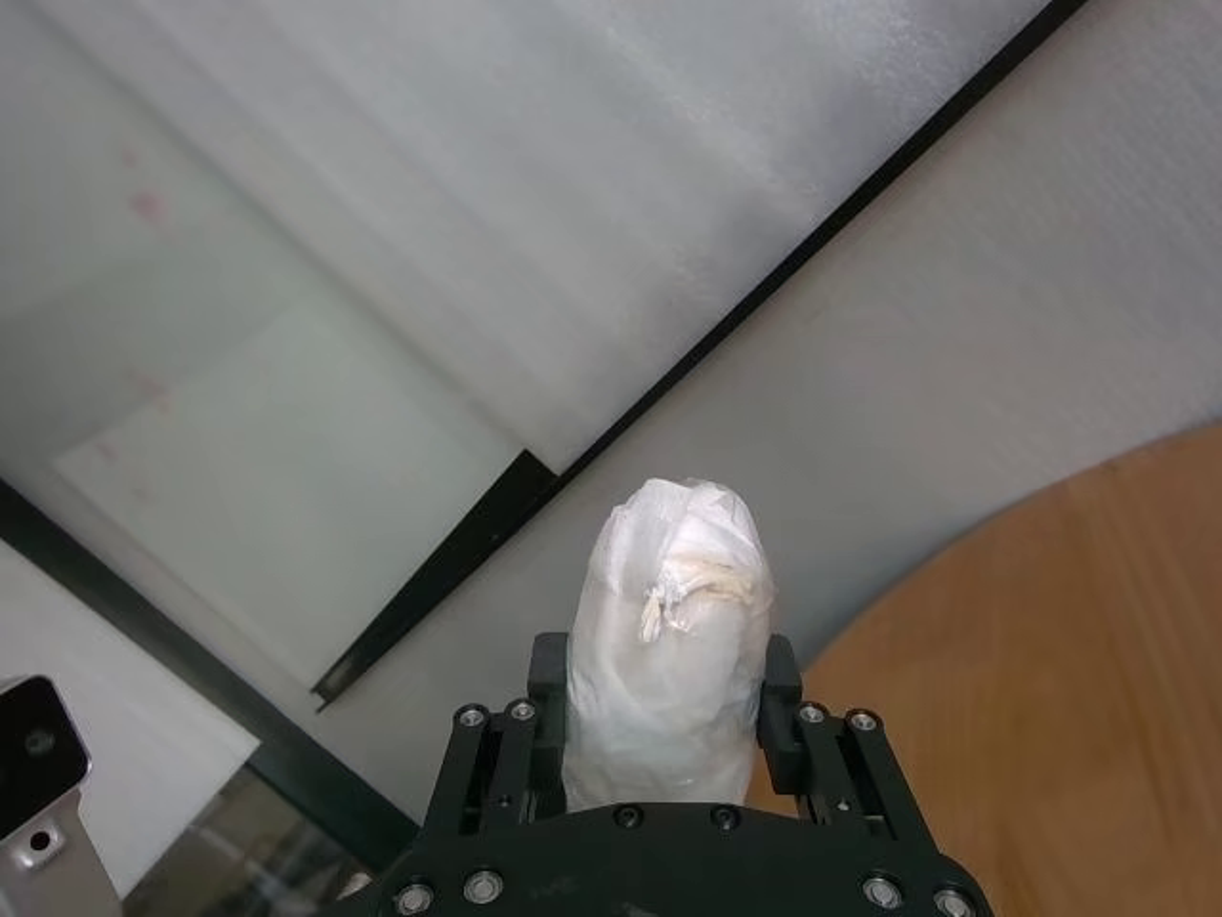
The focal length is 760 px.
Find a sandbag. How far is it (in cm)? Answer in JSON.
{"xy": [669, 633], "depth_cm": 13.6}
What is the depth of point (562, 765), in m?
0.146
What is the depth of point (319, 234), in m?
0.699
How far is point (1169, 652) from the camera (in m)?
0.358
